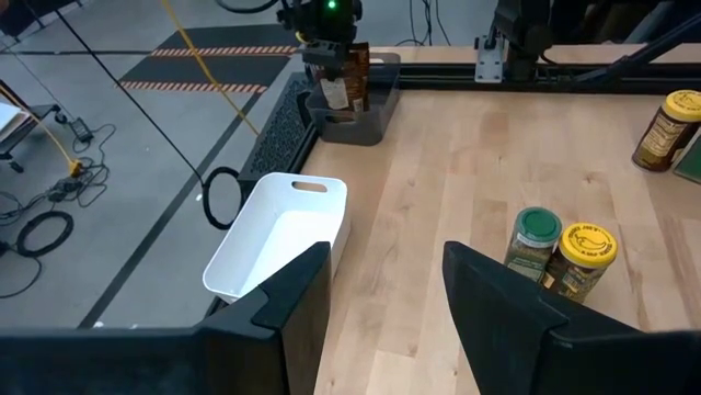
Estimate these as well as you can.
What's the sideways correction so the jaws line up with the yellow-lidded jar @ (583,258)?
Answer:
21.2 centimetres to the right
L/R offset to the green-lidded jar @ (539,225) from the tips?
Answer:
18.4 centimetres to the right
How far should I advance the hand so its fingertips are level with the yellow-lidded jar @ (583,258)?
Answer:
20.6 centimetres
how much further forward from fingertips to the green-lidded jar @ (539,225)
Answer:
24.4 centimetres
